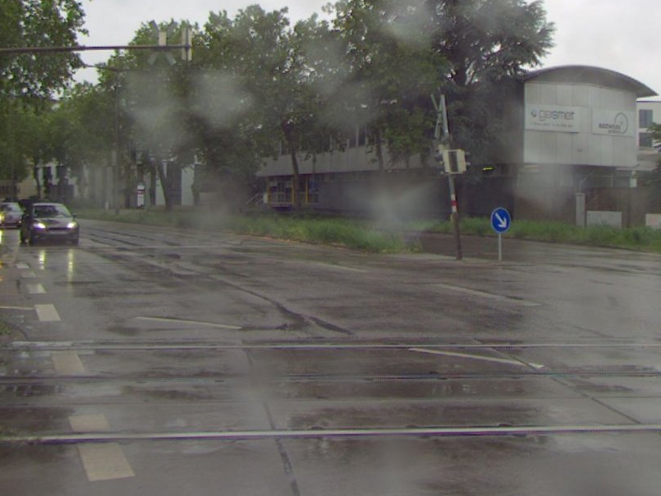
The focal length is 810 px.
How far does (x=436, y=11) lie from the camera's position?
45644mm

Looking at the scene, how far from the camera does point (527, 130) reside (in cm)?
4871

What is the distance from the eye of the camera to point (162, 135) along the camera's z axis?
195ft

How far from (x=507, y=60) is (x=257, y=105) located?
57.4 feet

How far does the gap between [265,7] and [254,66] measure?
12.4 ft

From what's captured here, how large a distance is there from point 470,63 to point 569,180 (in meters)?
8.44

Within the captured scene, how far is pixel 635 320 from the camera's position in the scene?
404 inches

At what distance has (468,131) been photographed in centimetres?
4564

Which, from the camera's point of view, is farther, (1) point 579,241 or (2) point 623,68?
(2) point 623,68

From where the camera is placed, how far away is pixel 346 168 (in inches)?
2781

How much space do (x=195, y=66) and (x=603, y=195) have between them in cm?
3252

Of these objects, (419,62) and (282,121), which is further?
(282,121)

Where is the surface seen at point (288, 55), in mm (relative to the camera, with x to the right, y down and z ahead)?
(-2887, -12761, 54713)

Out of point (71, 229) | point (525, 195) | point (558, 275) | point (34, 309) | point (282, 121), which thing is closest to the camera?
point (34, 309)

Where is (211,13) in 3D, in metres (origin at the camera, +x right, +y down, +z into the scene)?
(-9.51, -17.93, 62.67)

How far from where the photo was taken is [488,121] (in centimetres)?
5151

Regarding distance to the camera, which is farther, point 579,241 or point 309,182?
point 309,182

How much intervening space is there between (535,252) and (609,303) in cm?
904

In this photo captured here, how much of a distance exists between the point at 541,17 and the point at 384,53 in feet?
42.4

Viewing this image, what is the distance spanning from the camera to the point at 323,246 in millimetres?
28497

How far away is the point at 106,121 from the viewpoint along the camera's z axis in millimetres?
72122

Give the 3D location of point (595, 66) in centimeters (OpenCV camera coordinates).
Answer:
(1659, -1098, 5100)

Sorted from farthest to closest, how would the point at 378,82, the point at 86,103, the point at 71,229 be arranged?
the point at 86,103
the point at 378,82
the point at 71,229
